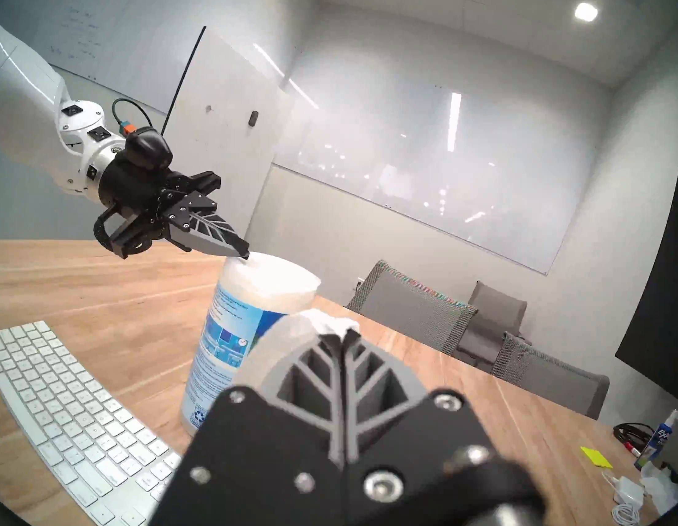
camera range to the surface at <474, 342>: 93.6 inches.
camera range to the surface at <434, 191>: 101.9 inches.
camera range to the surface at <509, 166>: 94.1 inches.
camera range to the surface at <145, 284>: 24.0 inches.
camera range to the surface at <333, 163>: 112.6 inches.
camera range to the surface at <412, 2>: 91.4 inches.
